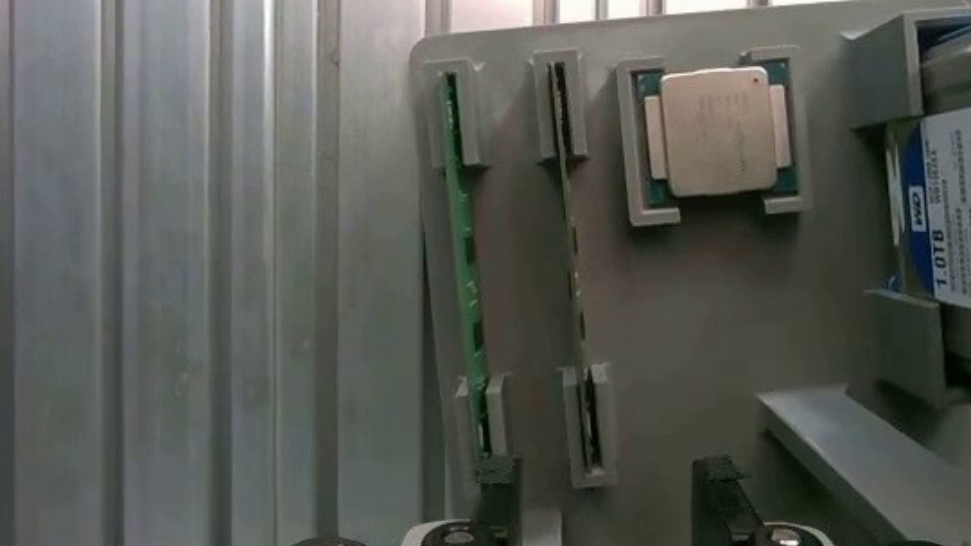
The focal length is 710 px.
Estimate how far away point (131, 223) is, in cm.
25.4
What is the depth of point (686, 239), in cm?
25.8
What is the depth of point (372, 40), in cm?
25.8
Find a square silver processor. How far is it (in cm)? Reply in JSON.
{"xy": [720, 108], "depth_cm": 24.4}
